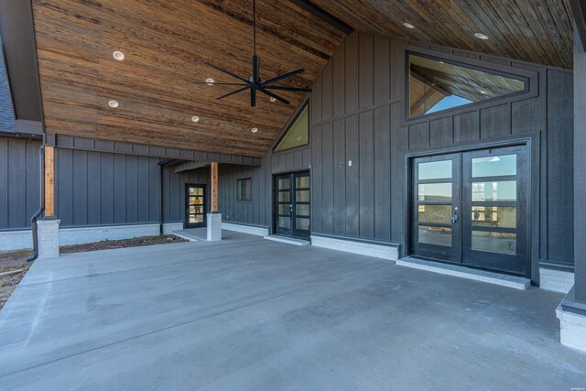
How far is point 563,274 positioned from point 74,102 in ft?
28.8

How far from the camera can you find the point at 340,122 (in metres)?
6.82

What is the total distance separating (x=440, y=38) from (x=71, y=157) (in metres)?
10.8

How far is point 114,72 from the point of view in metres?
5.52

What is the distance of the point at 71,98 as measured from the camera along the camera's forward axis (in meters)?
5.64

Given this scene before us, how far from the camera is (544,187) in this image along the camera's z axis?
3.81 m

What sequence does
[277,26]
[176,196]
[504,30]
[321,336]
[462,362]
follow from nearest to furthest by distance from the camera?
1. [462,362]
2. [321,336]
3. [504,30]
4. [277,26]
5. [176,196]

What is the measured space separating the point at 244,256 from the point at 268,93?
335 cm

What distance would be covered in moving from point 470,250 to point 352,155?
3.06 m

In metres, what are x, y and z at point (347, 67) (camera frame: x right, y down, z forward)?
(1.31, -3.07, 6.67)

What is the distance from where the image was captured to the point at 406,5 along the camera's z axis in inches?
150

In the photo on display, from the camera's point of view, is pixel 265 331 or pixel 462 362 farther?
pixel 265 331

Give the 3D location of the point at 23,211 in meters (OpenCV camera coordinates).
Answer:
(-8.15, 0.47, 8.41)

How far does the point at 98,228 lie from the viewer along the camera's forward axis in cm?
952

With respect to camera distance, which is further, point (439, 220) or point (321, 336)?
point (439, 220)

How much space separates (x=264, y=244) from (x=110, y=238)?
19.7 feet

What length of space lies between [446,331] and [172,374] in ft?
7.81

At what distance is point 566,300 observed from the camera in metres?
2.40

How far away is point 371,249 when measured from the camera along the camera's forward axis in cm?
593

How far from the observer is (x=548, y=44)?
10.6 ft

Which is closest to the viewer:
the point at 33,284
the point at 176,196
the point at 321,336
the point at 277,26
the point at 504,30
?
the point at 321,336

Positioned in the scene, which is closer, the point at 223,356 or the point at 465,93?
the point at 223,356

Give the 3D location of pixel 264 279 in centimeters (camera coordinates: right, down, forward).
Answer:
(-44, 129, 427)
